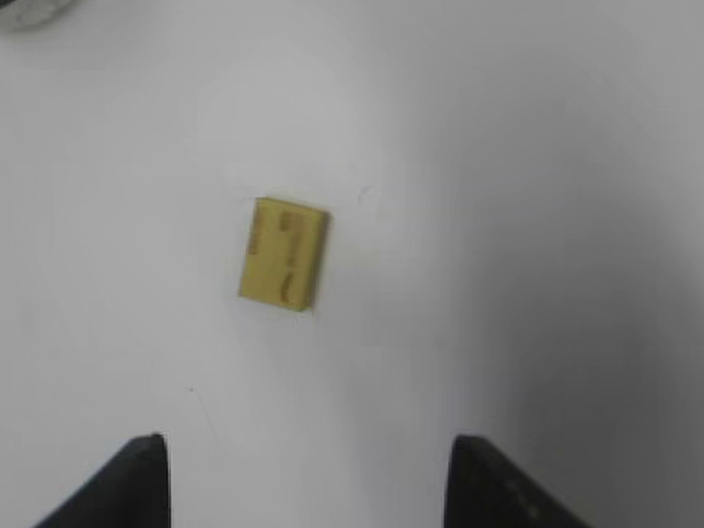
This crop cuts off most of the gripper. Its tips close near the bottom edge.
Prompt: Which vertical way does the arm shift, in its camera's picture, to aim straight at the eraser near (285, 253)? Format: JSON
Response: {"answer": "up"}

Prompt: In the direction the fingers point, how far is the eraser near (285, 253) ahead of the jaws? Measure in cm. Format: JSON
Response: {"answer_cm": 10.4}

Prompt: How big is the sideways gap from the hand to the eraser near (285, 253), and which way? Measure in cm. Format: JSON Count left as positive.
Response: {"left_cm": 0.4}

